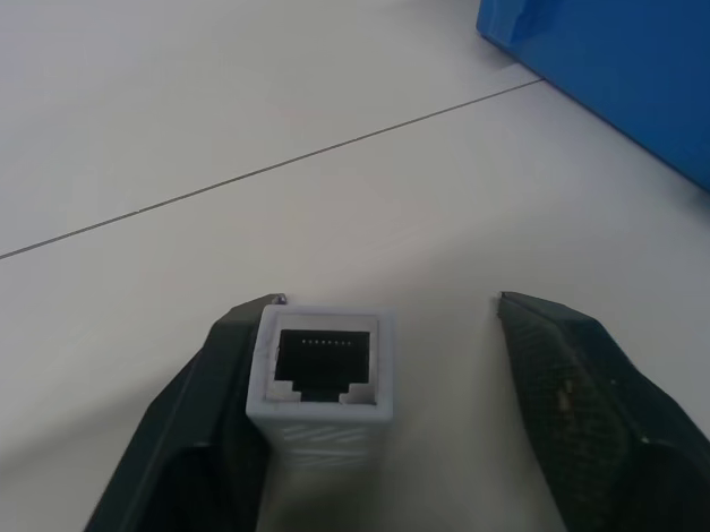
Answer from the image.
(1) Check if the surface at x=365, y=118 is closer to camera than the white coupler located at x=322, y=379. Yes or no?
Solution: no
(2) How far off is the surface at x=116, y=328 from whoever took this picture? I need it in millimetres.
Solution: 97
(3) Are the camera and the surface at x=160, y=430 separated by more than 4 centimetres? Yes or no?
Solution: yes
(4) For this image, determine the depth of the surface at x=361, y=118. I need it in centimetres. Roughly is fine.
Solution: 14
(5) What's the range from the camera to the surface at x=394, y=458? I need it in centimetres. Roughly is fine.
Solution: 8
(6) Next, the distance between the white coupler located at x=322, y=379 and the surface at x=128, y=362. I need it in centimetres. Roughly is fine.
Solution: 5
